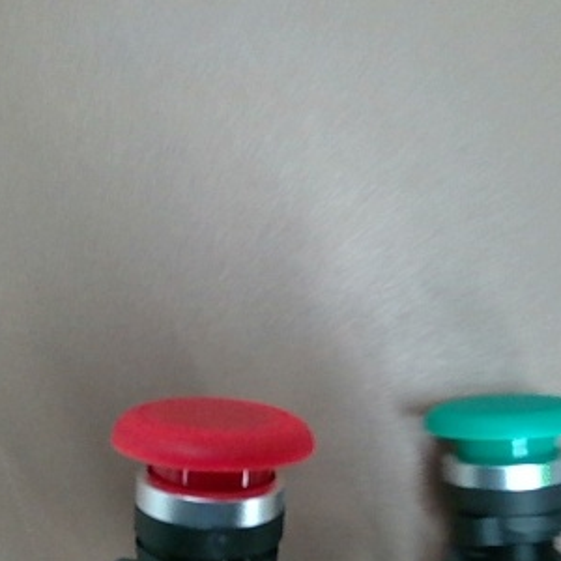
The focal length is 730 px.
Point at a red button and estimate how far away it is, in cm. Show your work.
Position in the image: (217, 447)
Endpoints: (112, 435), (307, 457)
Size in pixels = √((307 − 112)² + (457 − 435)²) = 196 px
Physical size ≈ 3.8 cm
Distance = focal length × physical size ÷ size in pixels = 730 × 3.8 ÷ 196 = 14.2 cm
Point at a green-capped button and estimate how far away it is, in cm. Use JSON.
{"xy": [503, 429], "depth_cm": 15.9}
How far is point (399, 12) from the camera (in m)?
0.184
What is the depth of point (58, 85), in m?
0.187
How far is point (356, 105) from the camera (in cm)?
18.6
